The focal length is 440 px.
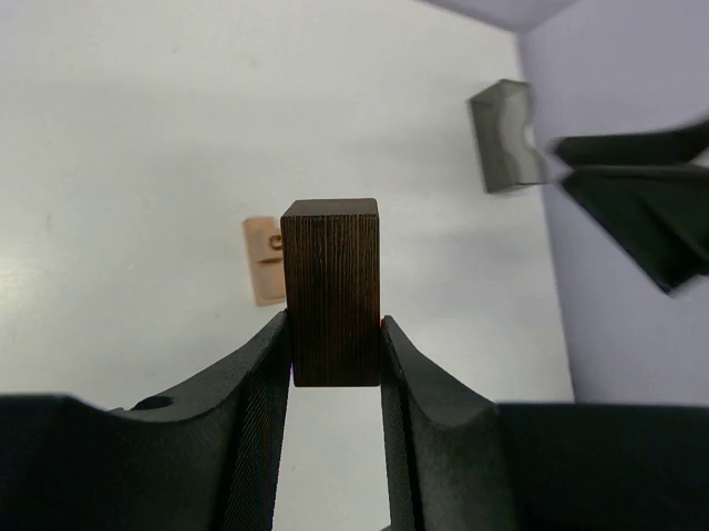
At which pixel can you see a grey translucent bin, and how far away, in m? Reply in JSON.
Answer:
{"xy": [504, 149], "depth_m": 0.646}

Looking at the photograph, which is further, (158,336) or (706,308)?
(706,308)

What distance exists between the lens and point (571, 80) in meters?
0.741

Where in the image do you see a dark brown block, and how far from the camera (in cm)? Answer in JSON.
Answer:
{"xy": [330, 290], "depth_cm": 13.5}

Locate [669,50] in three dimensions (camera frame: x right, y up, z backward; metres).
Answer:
(0.459, 0.316, -0.622)

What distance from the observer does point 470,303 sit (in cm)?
63.0

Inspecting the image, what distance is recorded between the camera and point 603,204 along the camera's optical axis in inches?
8.66

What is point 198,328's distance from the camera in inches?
16.27

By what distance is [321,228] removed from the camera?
12.9 centimetres

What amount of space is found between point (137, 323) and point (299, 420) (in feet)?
0.631

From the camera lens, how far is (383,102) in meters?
0.577

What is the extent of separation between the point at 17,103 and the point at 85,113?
0.048 m

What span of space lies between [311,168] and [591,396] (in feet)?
2.155

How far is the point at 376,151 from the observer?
56.0cm

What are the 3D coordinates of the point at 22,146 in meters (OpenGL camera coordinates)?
(-0.270, 0.100, -0.350)

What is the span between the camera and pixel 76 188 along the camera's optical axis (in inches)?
14.53

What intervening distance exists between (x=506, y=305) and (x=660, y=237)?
18.71 inches

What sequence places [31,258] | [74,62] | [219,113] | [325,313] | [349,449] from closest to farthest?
[325,313]
[31,258]
[74,62]
[219,113]
[349,449]

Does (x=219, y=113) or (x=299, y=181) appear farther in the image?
(x=299, y=181)
